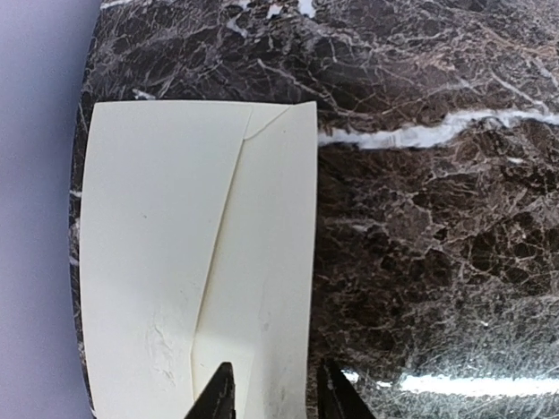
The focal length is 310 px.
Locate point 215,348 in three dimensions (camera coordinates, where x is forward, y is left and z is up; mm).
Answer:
(124, 28, -61)

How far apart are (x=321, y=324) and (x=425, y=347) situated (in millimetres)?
41

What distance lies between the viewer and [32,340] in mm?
146

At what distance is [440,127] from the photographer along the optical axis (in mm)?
93

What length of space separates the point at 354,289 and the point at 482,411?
8.2 cm

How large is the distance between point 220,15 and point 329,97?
64 mm

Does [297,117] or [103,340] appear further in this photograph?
[103,340]

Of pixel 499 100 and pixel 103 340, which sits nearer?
pixel 499 100

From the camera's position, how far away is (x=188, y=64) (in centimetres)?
12.2

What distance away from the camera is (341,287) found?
106mm

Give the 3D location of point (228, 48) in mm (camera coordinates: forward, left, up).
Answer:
(116, 21, 67)

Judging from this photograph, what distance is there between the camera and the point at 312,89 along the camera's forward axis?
10.6 centimetres

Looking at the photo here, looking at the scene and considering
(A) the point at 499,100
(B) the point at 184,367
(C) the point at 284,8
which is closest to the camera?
(A) the point at 499,100

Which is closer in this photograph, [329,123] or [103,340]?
[329,123]

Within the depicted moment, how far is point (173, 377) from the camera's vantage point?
5.21 inches

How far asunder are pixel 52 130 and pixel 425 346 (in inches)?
9.00

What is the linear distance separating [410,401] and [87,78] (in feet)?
0.754

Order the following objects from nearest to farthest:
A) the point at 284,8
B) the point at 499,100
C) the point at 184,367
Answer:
the point at 499,100 < the point at 284,8 < the point at 184,367

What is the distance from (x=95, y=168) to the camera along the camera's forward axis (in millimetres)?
141

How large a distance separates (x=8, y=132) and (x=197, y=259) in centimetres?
14.3

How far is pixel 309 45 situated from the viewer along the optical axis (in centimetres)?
10.6

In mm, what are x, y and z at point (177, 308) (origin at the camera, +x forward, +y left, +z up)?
(129, 46, -45)

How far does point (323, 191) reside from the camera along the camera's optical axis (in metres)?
0.107
